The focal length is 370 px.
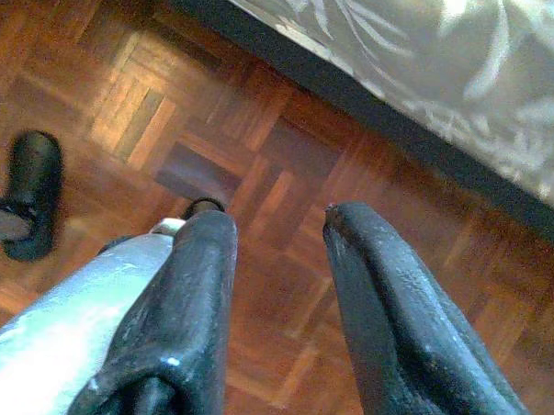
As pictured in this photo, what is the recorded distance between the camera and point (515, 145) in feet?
1.375

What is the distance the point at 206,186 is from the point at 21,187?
0.284 metres

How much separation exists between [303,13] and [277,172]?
1.031 ft

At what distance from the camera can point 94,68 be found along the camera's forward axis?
0.593 metres

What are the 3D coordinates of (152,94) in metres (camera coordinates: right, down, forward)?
(-0.210, -0.189, 0.610)

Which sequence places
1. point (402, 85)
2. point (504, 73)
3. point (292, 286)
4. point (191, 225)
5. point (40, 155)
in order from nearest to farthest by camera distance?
point (191, 225) < point (504, 73) < point (402, 85) < point (40, 155) < point (292, 286)

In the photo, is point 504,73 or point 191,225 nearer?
point 191,225

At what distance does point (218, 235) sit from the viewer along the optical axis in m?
0.080

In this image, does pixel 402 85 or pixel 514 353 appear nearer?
pixel 402 85

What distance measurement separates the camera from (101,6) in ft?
1.911

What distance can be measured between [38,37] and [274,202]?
1.529 feet

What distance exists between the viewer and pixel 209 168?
64.1 centimetres

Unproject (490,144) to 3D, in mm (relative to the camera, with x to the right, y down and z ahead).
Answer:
(249, -74, 430)

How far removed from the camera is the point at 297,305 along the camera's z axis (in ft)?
2.300

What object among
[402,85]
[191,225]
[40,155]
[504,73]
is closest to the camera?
[191,225]

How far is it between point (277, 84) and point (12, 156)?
1.462 ft

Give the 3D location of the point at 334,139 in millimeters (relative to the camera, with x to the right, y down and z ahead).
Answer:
(101, -121, 658)

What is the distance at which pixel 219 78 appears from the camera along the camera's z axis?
61.8cm

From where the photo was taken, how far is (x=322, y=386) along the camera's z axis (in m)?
0.735

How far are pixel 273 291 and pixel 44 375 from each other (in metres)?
0.598

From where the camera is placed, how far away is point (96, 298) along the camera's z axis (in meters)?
0.139

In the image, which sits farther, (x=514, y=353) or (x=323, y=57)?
(x=514, y=353)

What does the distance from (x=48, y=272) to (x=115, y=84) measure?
33.9 cm
